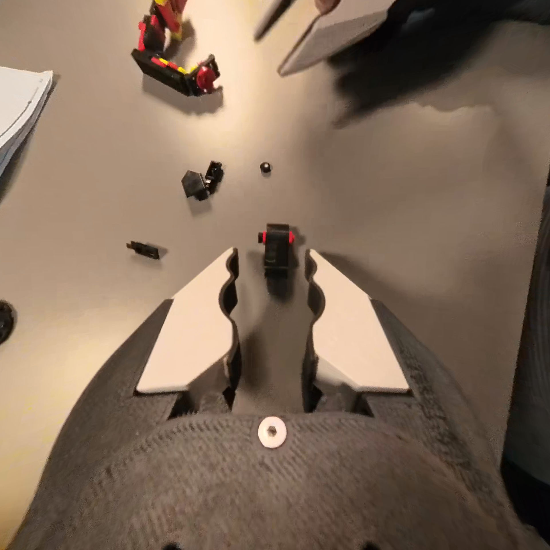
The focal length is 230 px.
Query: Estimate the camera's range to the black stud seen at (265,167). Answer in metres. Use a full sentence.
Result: The black stud seen at (265,167) lies at roughly 0.176 metres from the camera.
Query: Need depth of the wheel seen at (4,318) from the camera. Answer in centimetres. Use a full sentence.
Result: The camera is separated from the wheel seen at (4,318) by 14.9 centimetres.
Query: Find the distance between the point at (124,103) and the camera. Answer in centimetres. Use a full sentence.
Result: In camera coordinates, the point at (124,103) has a depth of 19.2 centimetres.
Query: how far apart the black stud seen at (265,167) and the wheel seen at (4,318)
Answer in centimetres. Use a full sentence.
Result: The distance of the black stud seen at (265,167) from the wheel seen at (4,318) is about 20.2 centimetres.
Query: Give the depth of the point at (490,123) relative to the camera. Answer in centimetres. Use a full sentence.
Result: Looking through the camera, the point at (490,123) is about 19.2 centimetres away.
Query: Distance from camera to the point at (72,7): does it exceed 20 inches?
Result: No
